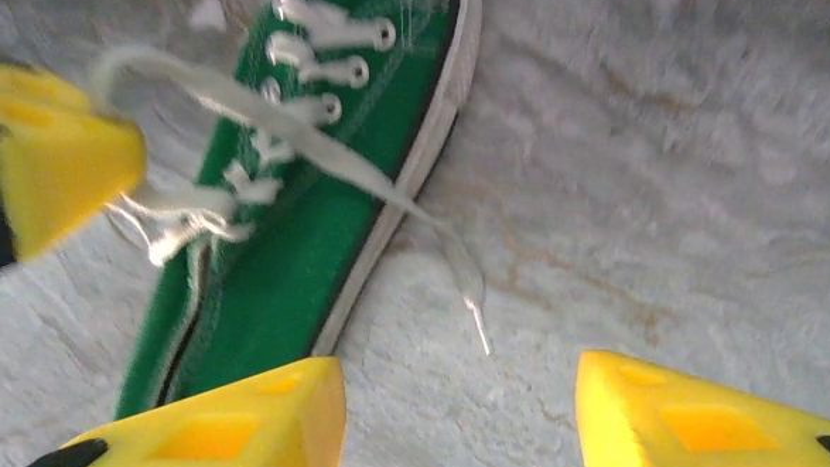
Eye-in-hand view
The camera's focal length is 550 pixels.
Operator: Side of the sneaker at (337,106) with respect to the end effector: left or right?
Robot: left
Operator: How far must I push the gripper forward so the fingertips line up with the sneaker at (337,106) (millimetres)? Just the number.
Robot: 126
